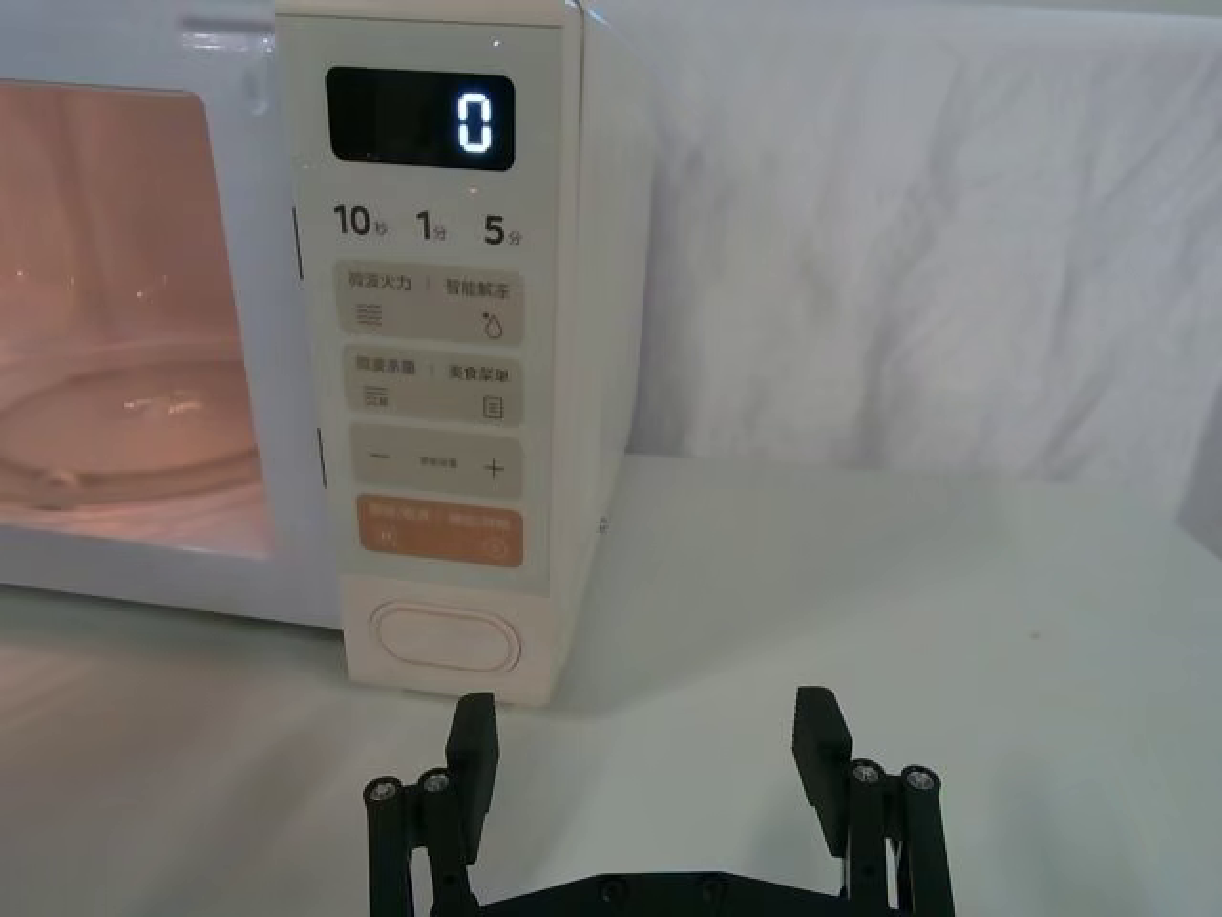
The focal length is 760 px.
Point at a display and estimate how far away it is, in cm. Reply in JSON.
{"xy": [422, 119], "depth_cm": 20.5}
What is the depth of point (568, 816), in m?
0.262
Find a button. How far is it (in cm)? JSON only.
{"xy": [443, 640], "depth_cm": 28.0}
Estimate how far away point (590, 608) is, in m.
0.371
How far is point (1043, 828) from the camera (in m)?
0.270
